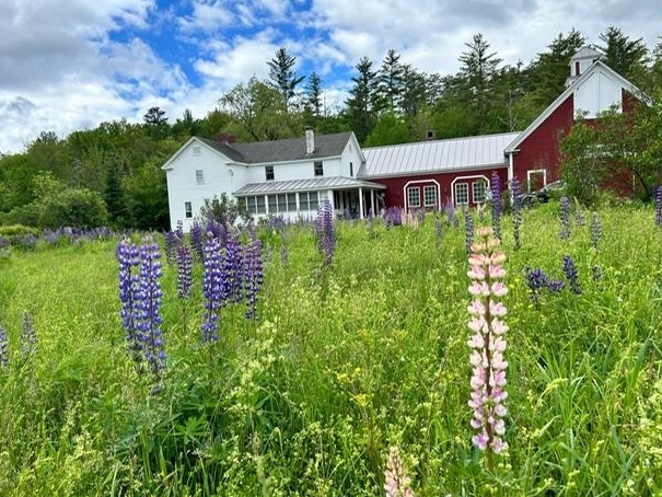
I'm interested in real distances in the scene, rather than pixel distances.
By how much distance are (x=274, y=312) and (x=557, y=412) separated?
2.19 m

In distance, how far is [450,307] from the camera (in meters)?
3.47

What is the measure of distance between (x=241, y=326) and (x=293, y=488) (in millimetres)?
1657

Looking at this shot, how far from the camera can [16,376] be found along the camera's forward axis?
9.55 feet

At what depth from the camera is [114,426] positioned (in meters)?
2.24

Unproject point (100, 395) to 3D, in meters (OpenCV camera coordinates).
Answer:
(-1.15, 0.73, 2.53)

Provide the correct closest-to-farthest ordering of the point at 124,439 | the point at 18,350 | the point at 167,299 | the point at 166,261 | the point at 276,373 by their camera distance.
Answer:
the point at 124,439
the point at 276,373
the point at 18,350
the point at 167,299
the point at 166,261

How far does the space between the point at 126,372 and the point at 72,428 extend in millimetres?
333

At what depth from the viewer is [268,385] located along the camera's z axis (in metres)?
2.54

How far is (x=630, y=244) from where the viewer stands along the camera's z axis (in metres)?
4.63

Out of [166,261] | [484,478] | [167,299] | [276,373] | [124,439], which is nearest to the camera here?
[484,478]

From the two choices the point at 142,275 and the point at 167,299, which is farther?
the point at 167,299

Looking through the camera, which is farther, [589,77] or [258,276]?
[589,77]

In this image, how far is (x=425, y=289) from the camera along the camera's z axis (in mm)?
4195

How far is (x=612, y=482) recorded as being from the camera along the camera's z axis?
173 cm

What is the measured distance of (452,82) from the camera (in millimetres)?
53878

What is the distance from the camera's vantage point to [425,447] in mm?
2084

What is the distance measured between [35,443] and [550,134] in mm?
28205

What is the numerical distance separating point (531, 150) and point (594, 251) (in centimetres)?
2548

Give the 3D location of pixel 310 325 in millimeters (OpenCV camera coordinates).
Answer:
(-132, 489, 3220)

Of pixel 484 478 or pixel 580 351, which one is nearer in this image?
pixel 484 478

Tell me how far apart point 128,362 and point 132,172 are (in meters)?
58.7

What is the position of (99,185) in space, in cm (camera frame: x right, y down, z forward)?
(-2173, -589, 4738)
